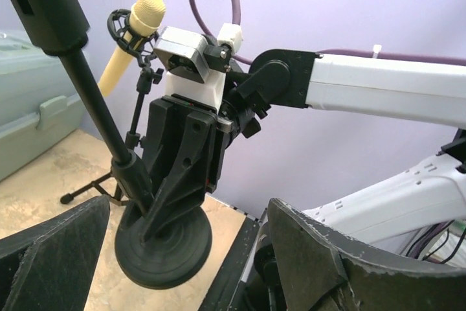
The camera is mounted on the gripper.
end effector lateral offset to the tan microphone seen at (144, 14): Left by 3 inches.
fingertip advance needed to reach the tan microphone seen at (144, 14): 14 inches.
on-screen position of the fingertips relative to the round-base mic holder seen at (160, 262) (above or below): Above.
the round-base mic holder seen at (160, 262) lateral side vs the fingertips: Left.
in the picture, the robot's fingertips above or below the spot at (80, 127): Below.
